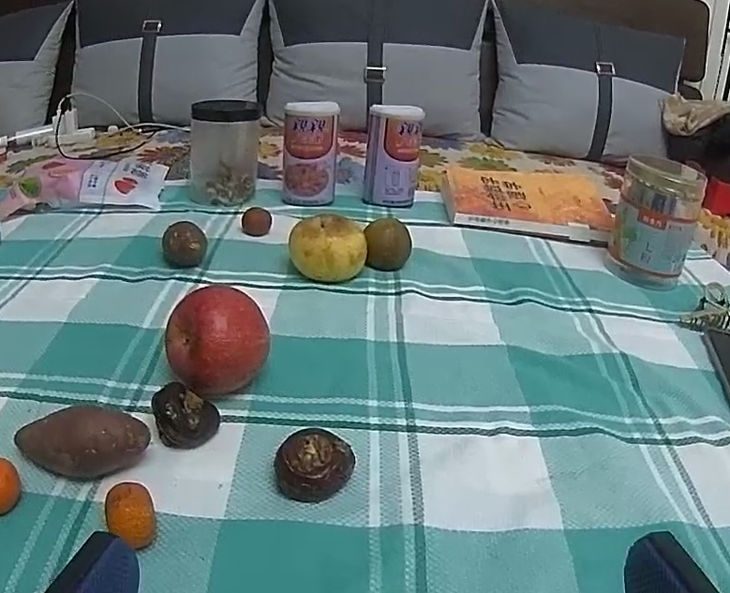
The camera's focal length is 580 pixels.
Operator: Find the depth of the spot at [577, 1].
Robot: That's 1.461 m.
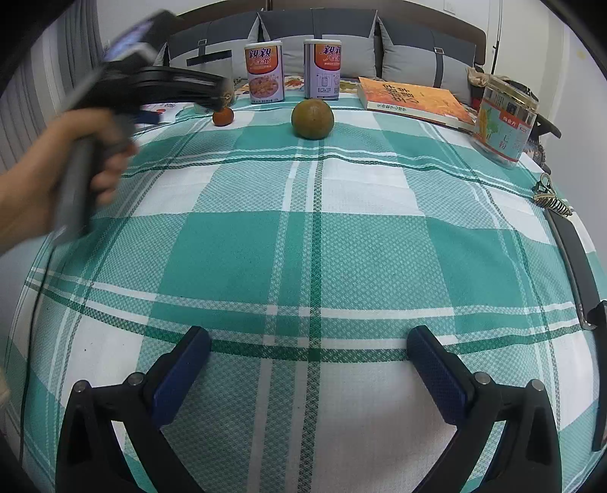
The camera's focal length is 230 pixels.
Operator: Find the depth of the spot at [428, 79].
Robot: That's 0.775 m.
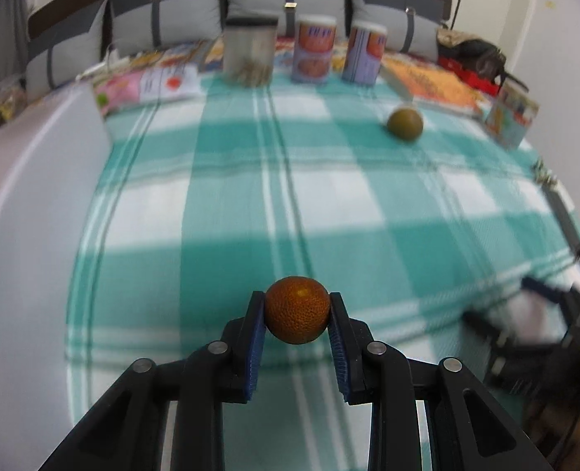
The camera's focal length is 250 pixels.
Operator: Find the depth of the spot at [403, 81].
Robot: That's 0.376 m.
